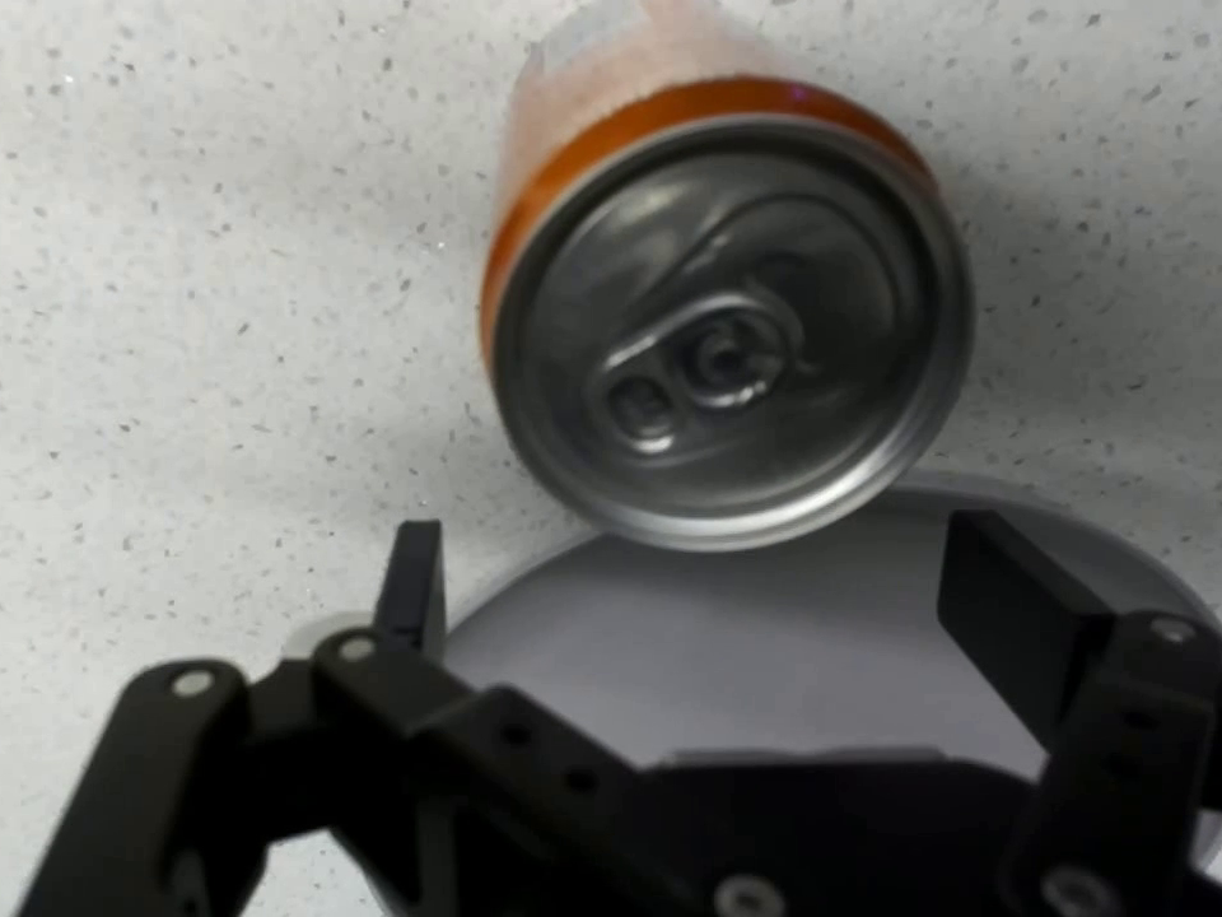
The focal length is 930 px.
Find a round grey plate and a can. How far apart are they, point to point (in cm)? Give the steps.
Round grey plate: pixel (773, 647), depth ≈ 26.3 cm
Can: pixel (728, 294), depth ≈ 10.1 cm
Offset across the image ≈ 8.8 cm
Depth offset = 26.3 - 10.1 = 16.2 cm
Total distance = √(offset across the image² + depth offset²) = √(8.8² + 16.2²) = 18.4 cm
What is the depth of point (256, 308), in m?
0.214
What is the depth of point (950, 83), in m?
0.186
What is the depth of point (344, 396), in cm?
22.6
